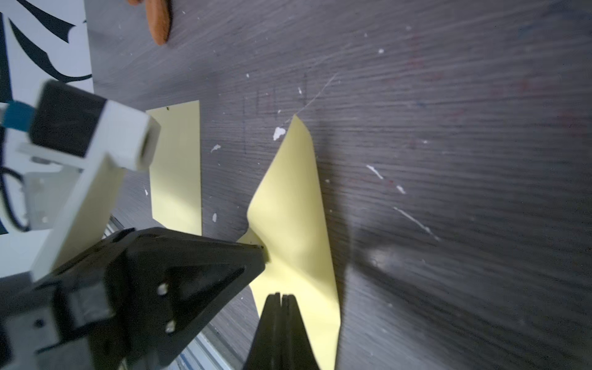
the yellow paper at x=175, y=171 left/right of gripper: Left.
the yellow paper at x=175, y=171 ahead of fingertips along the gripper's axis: 6.5 inches.
